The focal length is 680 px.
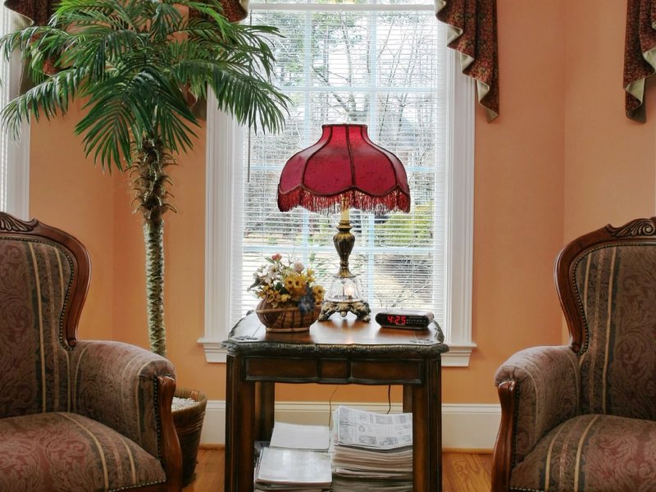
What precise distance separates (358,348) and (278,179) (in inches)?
52.3

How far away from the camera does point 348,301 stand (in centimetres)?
253

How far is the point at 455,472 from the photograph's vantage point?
9.25 ft

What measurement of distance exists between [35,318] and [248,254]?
1.22 m

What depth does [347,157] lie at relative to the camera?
7.75 feet

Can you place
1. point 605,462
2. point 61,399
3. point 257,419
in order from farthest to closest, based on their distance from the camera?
point 257,419
point 61,399
point 605,462

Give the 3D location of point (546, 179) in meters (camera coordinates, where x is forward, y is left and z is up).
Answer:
(3.07, -0.99, 0.30)

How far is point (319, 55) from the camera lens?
3.14 meters

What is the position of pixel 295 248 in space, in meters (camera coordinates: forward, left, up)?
(3.18, 0.15, -0.01)

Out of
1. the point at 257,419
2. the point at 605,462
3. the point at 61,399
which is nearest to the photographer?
the point at 605,462

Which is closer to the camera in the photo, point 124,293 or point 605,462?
point 605,462

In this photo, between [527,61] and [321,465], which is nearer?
[321,465]

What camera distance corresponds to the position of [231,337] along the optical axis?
7.04ft

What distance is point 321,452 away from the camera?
250cm

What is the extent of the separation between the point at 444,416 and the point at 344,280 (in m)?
0.96

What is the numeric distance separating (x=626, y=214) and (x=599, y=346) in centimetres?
73

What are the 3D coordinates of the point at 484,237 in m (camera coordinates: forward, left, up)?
(3.09, -0.71, 0.04)

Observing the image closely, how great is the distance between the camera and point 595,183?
2814 millimetres

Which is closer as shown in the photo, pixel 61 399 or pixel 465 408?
pixel 61 399

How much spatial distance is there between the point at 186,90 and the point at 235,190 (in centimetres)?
49

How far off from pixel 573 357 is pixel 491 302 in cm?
98

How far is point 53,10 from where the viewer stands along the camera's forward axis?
2664mm

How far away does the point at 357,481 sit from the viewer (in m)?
2.31
